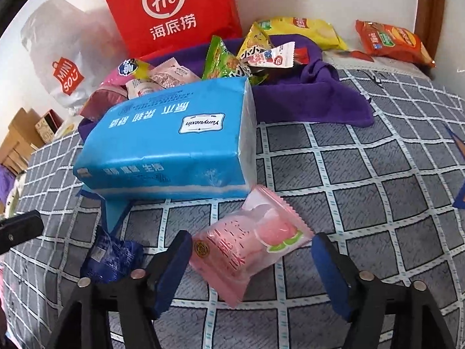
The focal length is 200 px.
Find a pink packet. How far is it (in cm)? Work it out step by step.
Location: (252, 237)
Endpoints: (224, 217), (267, 266)
Apparent span = √((267 − 224)² + (266 − 217)²) = 65 px
True span ≈ 4.0 cm
Depth = focal length × true span / apparent span = 200 × 4.0 / 65 = 12.3 cm
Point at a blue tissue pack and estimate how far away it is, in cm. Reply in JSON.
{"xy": [185, 141], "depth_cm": 11.0}
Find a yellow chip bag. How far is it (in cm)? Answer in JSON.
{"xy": [319, 31], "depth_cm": 28.3}
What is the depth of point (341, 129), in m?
0.175
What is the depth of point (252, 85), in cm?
16.5
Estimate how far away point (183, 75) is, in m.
0.233
